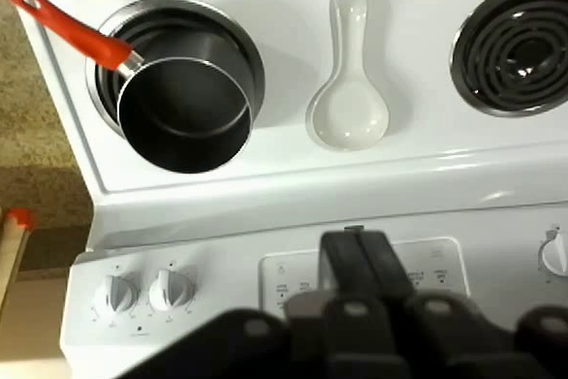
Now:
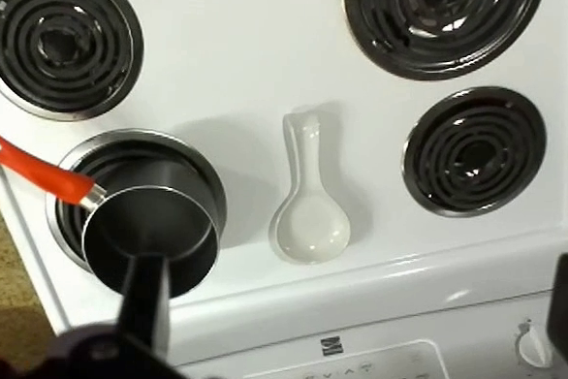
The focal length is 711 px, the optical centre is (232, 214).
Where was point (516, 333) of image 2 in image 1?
[542, 240]
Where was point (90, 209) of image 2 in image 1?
[127, 77]
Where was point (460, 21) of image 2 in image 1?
out of view
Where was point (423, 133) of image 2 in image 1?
[477, 24]
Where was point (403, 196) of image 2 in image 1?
[448, 89]
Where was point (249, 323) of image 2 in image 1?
[278, 204]
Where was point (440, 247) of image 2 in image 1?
[480, 146]
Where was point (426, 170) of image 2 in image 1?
[476, 64]
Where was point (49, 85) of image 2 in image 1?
out of view
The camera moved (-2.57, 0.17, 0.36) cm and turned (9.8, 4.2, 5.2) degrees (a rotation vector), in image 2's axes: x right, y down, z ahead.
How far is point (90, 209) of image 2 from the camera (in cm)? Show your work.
Same point in image 1: (127, 77)
Lens distortion: small
Without the rotation = (127, 77) rotated by (-9.8, -4.2, -5.2) degrees = (69, 211)
Parallax in x = 69 - 90 = -21 px
Pixels from centre = 69 - 232 = -163 px
Depth = (focal length * move right - pixels from centre * move ahead) / parallax = (711 * (-2.57) - (-163) * 0.36) / (-21) = (-1827.27 - (-58.68)) / (-21) = -1768.59 / (-21) = 84.2 cm
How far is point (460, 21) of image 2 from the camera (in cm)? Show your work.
Same point in image 1: out of view, so can't triangulate
Depth: about 82.0 cm
